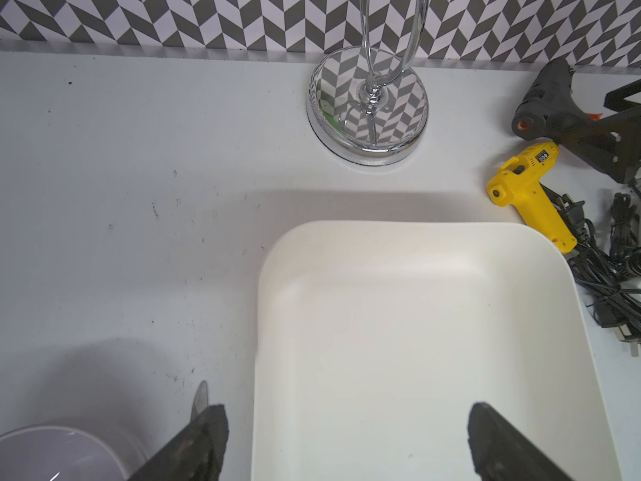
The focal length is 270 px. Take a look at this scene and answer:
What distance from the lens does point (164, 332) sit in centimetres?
24.9

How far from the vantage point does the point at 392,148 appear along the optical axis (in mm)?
322

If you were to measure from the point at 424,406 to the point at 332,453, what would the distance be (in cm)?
9.5

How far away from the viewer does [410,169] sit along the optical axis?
13.15 inches

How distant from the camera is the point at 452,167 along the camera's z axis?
1.120ft

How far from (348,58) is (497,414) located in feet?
1.25

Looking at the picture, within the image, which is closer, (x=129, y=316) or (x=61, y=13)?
(x=129, y=316)

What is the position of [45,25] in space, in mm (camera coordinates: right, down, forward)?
(-301, -220, 319)

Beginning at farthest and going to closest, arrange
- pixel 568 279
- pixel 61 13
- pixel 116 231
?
pixel 61 13, pixel 116 231, pixel 568 279

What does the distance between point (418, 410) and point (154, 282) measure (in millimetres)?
276

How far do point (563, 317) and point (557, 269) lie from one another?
0.131ft

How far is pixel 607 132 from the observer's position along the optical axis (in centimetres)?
28.3

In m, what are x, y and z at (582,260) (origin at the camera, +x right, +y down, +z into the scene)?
(0.305, 0.021, 0.302)

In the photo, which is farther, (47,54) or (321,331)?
(47,54)

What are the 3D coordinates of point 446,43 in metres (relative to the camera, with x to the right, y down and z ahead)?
(0.176, -0.255, 0.380)

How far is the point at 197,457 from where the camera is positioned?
7.3cm

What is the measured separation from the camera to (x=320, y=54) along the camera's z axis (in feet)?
1.23

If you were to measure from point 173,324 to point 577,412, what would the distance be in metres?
0.36

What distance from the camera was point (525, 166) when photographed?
31.8cm

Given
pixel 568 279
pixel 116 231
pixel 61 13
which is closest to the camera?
pixel 568 279

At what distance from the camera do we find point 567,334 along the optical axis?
0.743 feet

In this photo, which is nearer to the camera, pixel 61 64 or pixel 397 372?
pixel 397 372

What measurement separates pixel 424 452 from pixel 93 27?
54.2 centimetres
